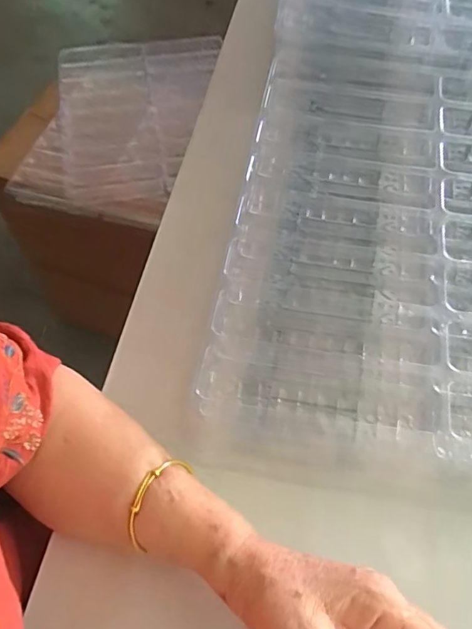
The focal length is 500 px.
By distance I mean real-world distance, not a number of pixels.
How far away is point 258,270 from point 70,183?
589mm

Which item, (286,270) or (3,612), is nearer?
(3,612)

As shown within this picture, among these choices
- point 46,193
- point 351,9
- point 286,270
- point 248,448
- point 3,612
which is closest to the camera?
point 3,612

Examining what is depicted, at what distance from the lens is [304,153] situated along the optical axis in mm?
511

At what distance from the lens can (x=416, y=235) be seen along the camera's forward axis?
45.0 cm

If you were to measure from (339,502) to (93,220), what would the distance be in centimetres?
71.7

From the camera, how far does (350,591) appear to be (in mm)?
240

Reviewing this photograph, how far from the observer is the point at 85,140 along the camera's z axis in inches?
39.38

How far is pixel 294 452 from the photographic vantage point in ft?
1.243

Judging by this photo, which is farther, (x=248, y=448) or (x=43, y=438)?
(x=248, y=448)

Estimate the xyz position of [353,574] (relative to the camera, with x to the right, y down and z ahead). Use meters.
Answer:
(0.065, 0.144, 0.250)

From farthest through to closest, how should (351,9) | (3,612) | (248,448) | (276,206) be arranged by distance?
(351,9) → (276,206) → (248,448) → (3,612)

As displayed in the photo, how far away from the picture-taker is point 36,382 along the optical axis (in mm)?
343

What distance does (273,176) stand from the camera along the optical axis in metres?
0.496

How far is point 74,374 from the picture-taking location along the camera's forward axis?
1.240 feet

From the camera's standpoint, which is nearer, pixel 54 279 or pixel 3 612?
pixel 3 612

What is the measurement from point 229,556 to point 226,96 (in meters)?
0.518

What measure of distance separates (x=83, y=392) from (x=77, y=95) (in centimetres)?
88.5

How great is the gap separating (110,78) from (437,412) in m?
1.008

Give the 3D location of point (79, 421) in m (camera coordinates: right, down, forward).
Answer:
(-0.106, 0.076, 0.335)

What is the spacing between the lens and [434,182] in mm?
464

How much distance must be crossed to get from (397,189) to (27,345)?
1.151 ft

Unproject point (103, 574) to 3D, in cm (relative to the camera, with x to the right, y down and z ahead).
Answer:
(-9.8, 19.5, 34.2)
